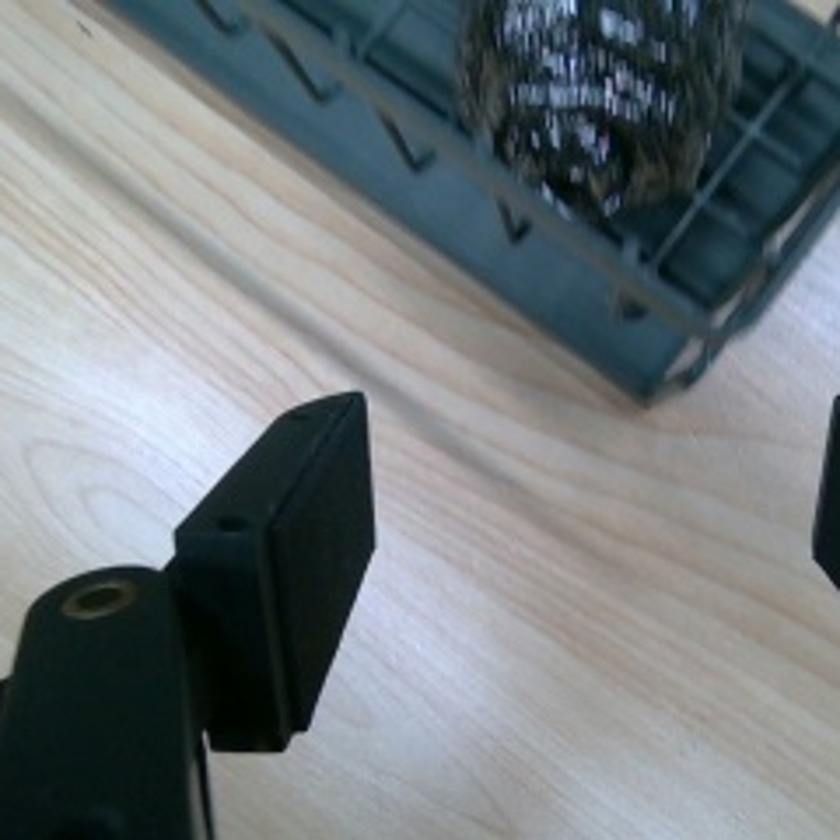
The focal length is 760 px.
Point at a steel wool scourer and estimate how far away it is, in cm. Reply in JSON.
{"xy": [600, 85], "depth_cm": 12.1}
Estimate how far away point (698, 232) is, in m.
0.179
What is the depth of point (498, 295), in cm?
20.2
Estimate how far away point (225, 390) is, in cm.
21.4
